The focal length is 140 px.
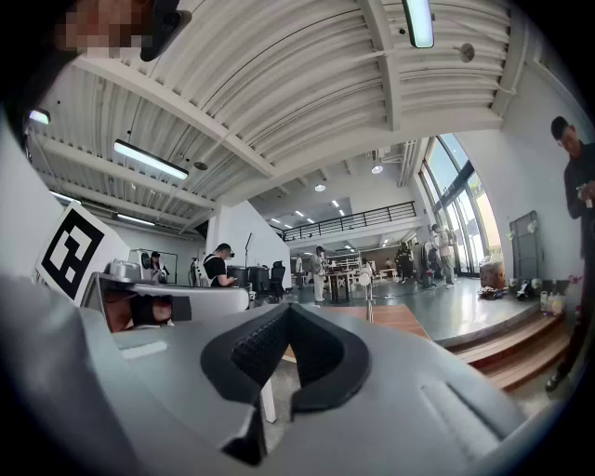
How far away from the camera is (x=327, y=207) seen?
8.45m

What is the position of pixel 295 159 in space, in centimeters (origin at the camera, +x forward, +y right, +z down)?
(207.0, 1.1, -119.5)

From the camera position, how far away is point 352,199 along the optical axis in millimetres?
7441

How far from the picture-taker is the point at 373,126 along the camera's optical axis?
4.830ft

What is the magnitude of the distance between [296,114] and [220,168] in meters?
1.58

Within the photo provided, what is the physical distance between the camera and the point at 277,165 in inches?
89.10

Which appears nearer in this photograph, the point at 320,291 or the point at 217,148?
the point at 217,148

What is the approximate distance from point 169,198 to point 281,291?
3393 mm

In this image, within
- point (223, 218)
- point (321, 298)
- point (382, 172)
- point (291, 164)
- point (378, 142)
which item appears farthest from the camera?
point (382, 172)

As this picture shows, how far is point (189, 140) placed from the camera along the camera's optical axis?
1.52m

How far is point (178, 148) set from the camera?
1576 millimetres

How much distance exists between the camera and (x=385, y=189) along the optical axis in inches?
256.73

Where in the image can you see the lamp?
(369, 297)

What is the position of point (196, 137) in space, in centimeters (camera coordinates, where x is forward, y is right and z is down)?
(150.1, -137.3, -137.5)

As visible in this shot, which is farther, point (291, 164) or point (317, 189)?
point (317, 189)

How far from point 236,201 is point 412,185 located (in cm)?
753.5

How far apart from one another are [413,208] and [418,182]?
1386mm

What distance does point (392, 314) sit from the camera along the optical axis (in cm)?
94.4
